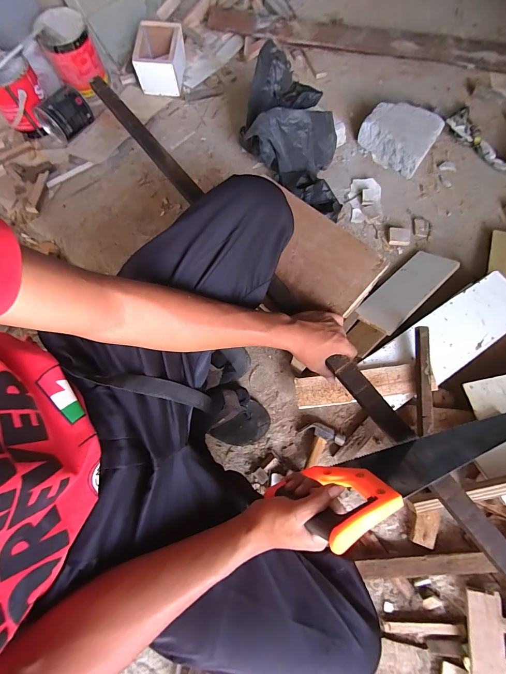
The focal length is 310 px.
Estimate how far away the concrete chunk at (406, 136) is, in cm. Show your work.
Endpoints: (418, 107), (379, 166)
Real size ≈ 20.7 cm
Size in pixels = √((418 − 379)² + (166 − 107)²) = 71 px
Distance from the camera = focal length × real size / size in pixels = 310 × 20.7 / 71 = 90.4 cm
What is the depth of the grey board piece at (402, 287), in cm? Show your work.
Endpoints: (370, 325), (440, 256)
Real size ≈ 23.7 cm
Size in pixels = √((440 − 370)² + (325 − 256)²) = 98 px
Distance from the camera = focal length × real size / size in pixels = 310 × 23.7 / 98 = 75.0 cm
